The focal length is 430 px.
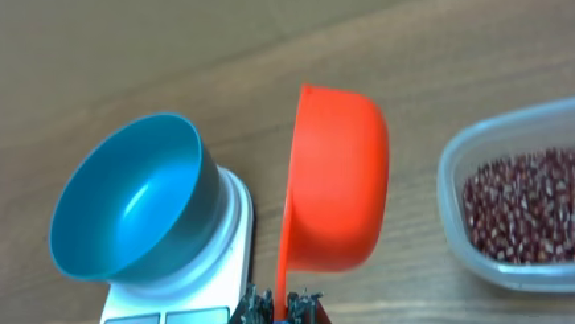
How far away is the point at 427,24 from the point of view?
49.0 centimetres

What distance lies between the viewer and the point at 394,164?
1.307ft

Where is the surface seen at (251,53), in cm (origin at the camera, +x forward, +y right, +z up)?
(60.8, -5.0, 15.4)

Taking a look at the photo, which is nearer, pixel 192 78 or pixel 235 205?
pixel 235 205

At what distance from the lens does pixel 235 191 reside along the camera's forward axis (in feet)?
1.394

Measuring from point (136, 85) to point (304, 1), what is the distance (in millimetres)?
310

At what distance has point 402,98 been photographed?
44.1cm

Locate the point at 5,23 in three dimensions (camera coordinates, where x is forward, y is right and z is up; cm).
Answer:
(61.3, -40.3, 19.9)

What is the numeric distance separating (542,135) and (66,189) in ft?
1.358

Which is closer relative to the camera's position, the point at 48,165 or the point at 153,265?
the point at 153,265

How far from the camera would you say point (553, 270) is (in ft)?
0.744

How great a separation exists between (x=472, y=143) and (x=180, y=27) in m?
0.441

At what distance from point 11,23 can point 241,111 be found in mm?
370

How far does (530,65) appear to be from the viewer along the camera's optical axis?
0.398 m

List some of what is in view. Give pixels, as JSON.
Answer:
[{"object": "orange scoop", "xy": [333, 176]}]

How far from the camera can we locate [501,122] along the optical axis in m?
0.291

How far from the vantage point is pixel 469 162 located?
0.305 meters

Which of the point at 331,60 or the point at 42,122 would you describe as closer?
the point at 331,60
